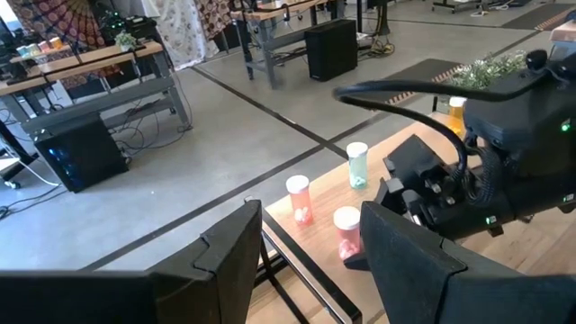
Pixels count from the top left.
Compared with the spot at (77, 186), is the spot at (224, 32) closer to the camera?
No
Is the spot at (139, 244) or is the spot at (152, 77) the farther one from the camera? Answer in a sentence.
In this photo, of the spot at (139, 244) and the spot at (152, 77), the more distant one is the spot at (152, 77).
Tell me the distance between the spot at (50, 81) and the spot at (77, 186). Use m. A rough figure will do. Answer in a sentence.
The actual distance between the spot at (50, 81) and the spot at (77, 186) is close to 0.8 meters.
